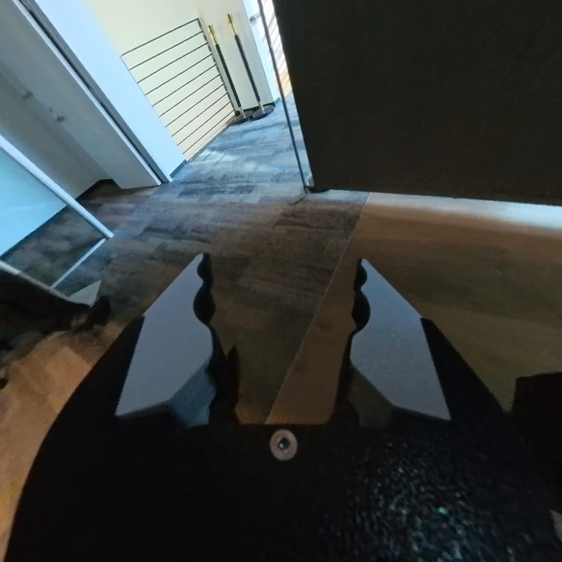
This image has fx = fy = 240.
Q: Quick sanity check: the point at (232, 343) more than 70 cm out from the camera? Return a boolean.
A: True
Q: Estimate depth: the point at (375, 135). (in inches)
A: That's 45.7 in.
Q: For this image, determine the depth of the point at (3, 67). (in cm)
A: Roughly 254.1 cm.
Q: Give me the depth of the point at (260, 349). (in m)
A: I'd say 1.095 m.
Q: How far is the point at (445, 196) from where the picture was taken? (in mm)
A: Looks like 1259 mm.
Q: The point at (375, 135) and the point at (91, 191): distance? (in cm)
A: Around 448.3 cm, point to point.
